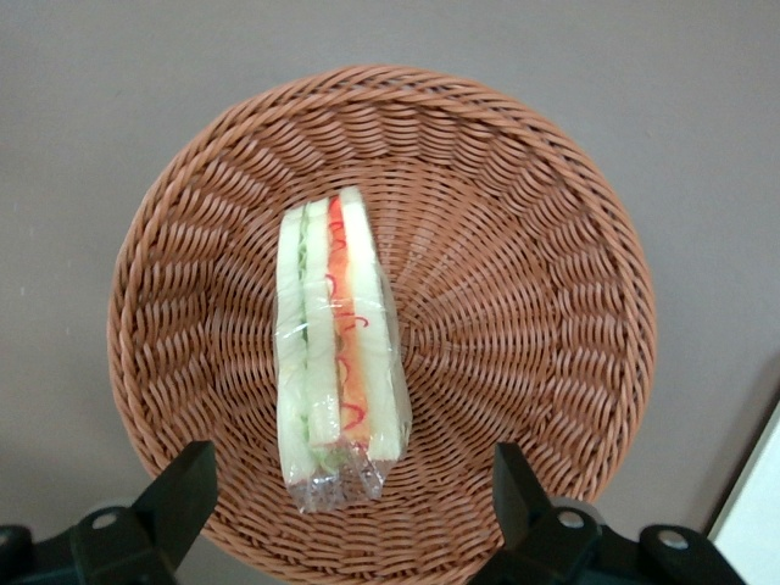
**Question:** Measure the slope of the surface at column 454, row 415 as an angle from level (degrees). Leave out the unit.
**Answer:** 2

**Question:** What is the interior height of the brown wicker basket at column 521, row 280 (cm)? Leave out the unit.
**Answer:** 4.6

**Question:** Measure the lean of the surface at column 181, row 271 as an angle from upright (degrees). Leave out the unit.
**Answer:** 29

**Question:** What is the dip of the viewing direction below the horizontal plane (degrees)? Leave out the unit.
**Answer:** 82

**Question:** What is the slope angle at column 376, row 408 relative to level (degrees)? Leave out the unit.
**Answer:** 36

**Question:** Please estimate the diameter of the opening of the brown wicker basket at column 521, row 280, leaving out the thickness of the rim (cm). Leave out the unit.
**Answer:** 26.9

